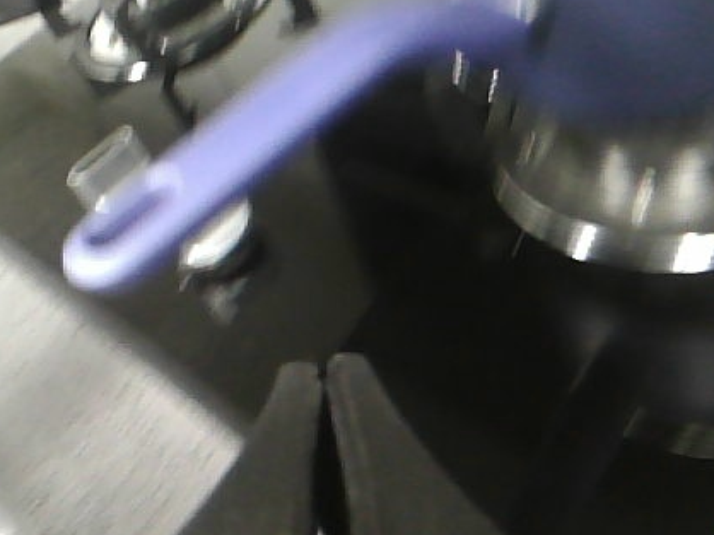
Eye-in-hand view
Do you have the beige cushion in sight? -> no
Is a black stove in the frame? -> yes
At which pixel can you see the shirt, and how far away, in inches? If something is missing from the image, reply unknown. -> unknown
